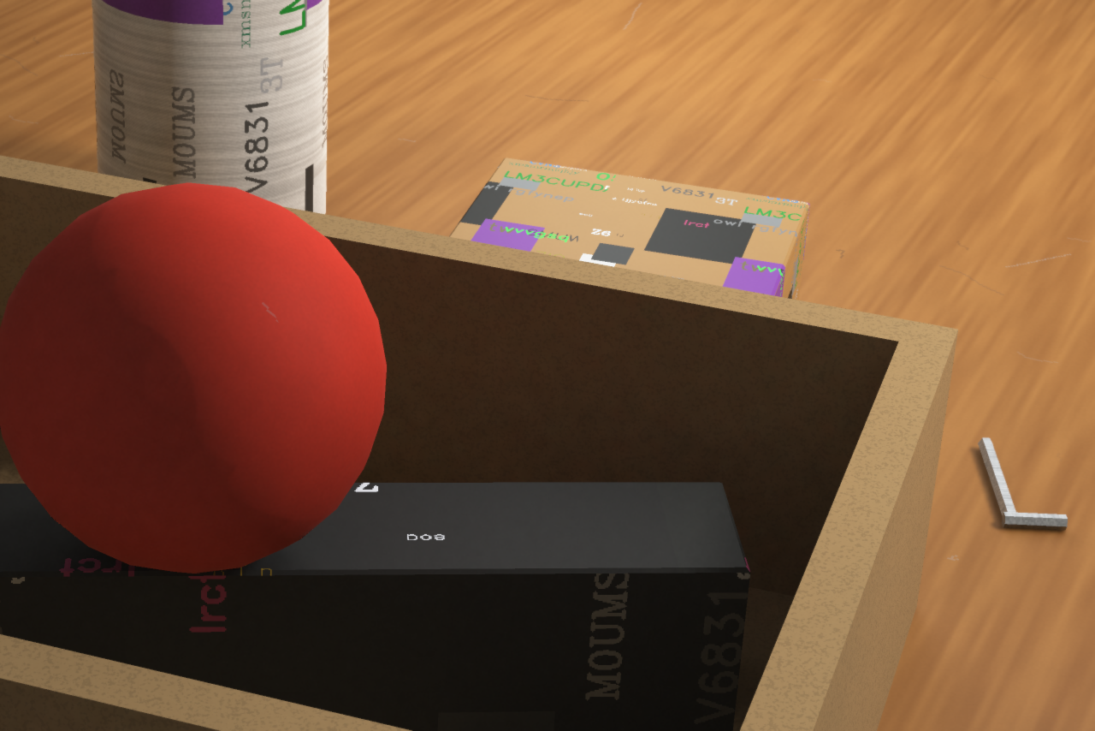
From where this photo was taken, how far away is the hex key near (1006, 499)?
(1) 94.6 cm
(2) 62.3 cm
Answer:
2
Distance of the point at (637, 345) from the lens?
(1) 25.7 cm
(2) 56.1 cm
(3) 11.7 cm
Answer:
2
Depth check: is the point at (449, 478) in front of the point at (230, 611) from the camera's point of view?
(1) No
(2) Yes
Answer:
1
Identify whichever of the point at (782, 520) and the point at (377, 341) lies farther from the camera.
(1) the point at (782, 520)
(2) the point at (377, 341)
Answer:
1
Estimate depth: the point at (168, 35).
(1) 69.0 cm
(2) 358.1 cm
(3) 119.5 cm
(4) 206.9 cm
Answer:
1
